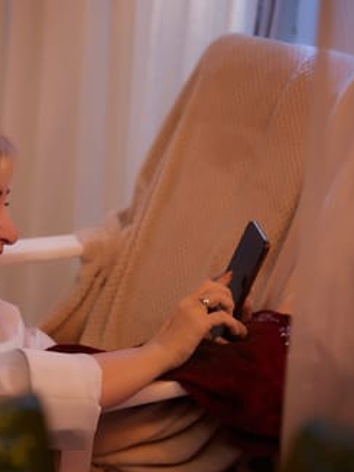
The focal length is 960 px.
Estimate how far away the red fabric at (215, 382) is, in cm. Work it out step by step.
Endpoints: (260, 310), (259, 456)
Actual span ≈ 20.3 cm
Apparent span = sqrt((260 - 259)^2 + (456 - 310)^2) = 146 px
Depth = focal length * actual span / apparent span = 960 * 20.3 / 146 = 133.5 cm
